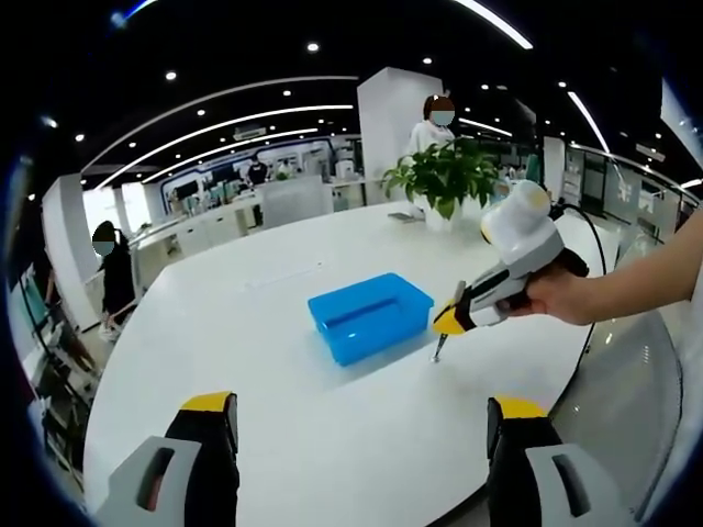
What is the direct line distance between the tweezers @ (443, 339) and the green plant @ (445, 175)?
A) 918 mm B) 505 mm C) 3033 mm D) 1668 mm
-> B)
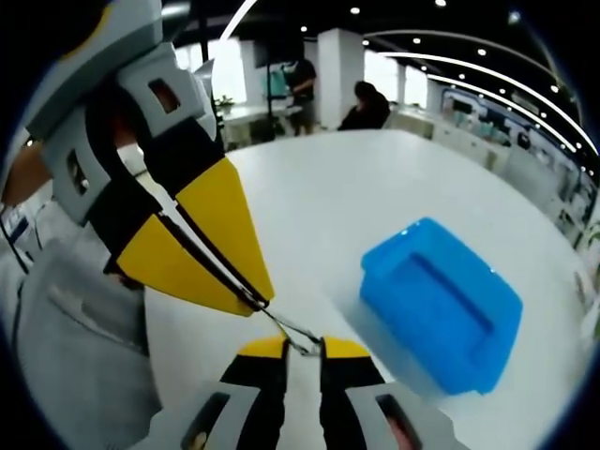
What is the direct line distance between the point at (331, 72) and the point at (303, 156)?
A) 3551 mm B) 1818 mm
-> A)
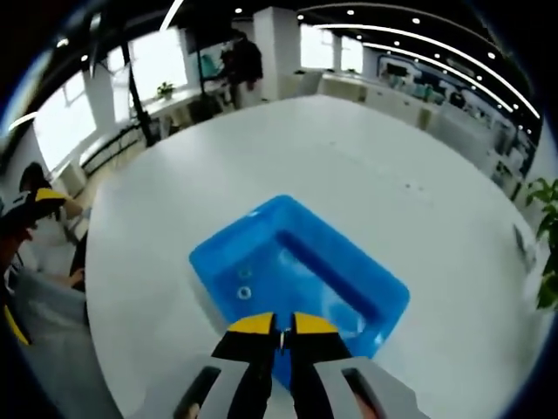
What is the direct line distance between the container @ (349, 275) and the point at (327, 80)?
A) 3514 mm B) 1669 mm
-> A)
